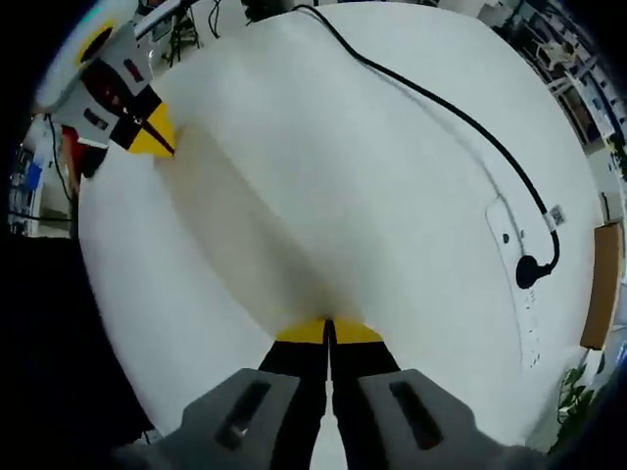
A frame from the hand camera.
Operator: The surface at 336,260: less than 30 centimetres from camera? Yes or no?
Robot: Yes
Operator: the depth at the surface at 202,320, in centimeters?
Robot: 15.2 centimetres
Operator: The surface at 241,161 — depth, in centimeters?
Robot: 16.7 centimetres
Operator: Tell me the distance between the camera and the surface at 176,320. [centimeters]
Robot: 15.2 centimetres
